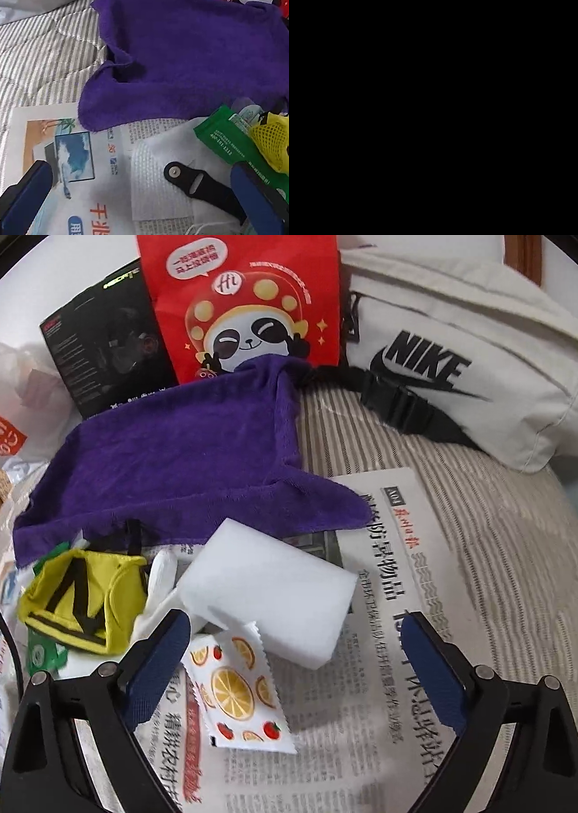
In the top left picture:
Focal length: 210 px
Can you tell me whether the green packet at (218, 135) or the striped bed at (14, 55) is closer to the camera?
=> That would be the green packet.
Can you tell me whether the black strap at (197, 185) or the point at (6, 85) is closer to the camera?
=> That would be the black strap at (197, 185).
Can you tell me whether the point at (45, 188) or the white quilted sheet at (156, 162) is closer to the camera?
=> That would be the point at (45, 188).
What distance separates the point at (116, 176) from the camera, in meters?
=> About 0.187 meters.
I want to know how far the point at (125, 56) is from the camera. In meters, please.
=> I'd estimate 0.214 meters.
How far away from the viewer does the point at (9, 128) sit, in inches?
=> The depth is 7.7 inches.
